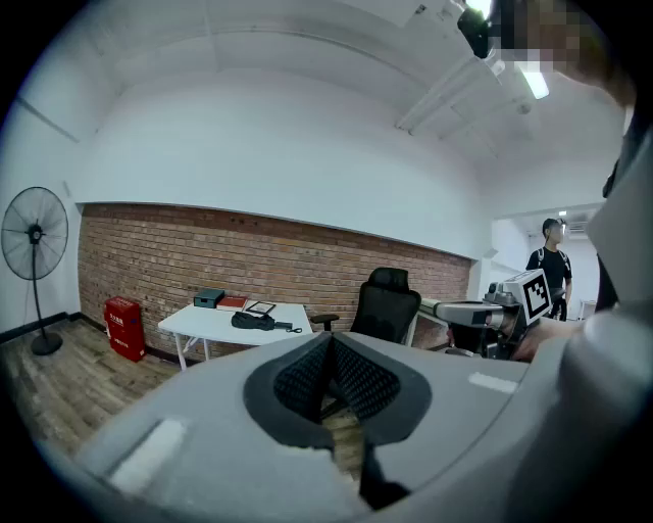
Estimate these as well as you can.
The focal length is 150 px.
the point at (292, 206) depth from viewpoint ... 110.2 cm
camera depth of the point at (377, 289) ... 122.0 cm
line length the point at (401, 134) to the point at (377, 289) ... 175.2 cm
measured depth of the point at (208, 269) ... 106.3 cm
